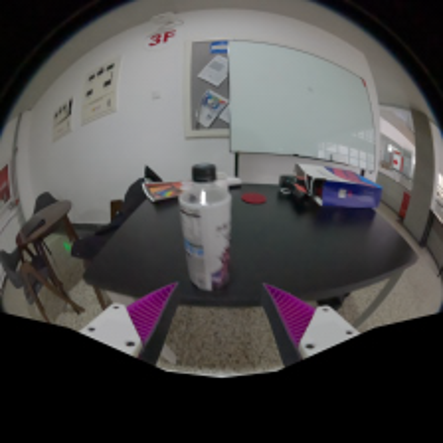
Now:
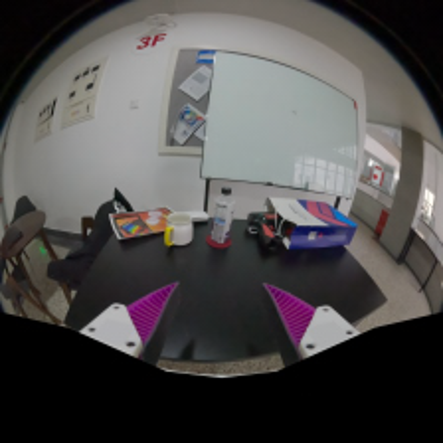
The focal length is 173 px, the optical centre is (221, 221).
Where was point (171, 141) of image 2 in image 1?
[196, 125]
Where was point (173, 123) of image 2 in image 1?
[196, 109]
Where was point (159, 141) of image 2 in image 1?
[184, 126]
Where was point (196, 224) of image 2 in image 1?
[230, 188]
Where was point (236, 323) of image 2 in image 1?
[280, 261]
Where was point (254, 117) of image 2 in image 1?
[273, 95]
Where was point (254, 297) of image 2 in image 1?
[294, 239]
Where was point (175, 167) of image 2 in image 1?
[202, 149]
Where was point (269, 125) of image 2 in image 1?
[289, 101]
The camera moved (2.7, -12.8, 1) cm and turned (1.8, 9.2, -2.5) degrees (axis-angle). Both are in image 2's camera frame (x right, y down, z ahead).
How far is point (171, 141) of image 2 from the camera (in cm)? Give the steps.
Match in image 1: (196, 125)
Lens distortion: too large to triangulate
Estimated depth ≈ 123.1 cm
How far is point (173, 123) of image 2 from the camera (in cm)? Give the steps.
Match in image 1: (196, 109)
Lens distortion: too large to triangulate
Estimated depth ≈ 116.5 cm
